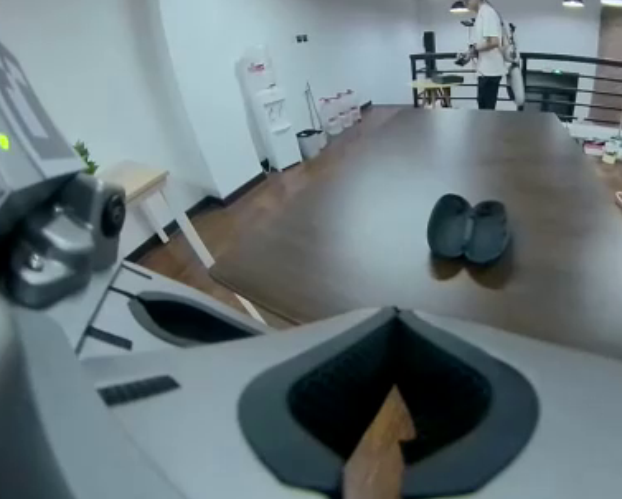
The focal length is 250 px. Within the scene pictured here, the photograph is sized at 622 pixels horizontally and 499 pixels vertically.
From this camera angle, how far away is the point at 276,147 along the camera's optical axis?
102.70 inches

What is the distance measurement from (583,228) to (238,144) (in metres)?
2.580

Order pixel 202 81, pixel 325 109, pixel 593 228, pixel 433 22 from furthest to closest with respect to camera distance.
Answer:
pixel 433 22 → pixel 325 109 → pixel 202 81 → pixel 593 228

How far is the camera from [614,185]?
3.343 feet

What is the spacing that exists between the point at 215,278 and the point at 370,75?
4.556m

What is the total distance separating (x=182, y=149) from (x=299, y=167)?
3.973 ft

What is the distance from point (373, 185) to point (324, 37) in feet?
11.310

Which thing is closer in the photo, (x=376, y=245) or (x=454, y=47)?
(x=376, y=245)

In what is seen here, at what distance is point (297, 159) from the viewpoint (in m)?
2.856

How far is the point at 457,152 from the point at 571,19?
6760 millimetres

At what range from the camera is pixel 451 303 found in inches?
13.11

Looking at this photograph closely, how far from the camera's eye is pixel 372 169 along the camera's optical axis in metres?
0.688

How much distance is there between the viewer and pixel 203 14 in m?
1.536

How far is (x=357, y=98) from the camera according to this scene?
356.9 cm

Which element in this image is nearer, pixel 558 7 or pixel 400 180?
pixel 400 180

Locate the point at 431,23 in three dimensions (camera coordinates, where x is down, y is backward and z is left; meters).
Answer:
(-5.293, -3.831, -2.535)

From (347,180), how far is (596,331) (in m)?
0.634

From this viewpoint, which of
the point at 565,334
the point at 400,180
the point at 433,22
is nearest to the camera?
the point at 565,334

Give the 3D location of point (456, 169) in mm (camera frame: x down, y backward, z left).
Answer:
(-204, -565, -383)

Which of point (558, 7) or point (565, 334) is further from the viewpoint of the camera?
point (558, 7)

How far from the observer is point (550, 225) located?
0.334 meters

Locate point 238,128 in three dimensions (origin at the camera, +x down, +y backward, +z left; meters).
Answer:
(-1.106, -2.279, 0.752)

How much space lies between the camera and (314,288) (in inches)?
17.49
